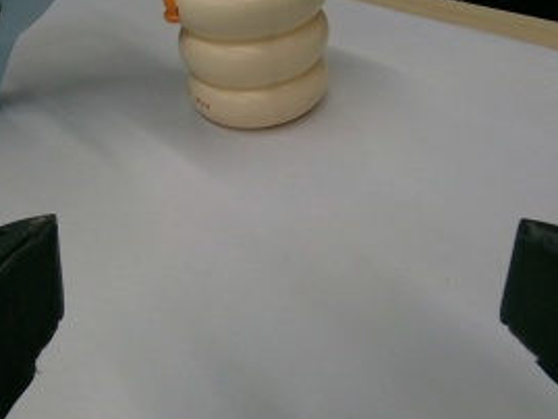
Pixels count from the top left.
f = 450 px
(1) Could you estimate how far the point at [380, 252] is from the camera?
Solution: 23.6 cm
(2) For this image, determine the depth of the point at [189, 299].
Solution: 22.1 cm
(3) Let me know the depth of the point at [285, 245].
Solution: 24.1 cm
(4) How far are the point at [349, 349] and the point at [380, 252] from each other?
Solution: 5.7 cm
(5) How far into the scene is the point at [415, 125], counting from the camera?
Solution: 30.5 cm
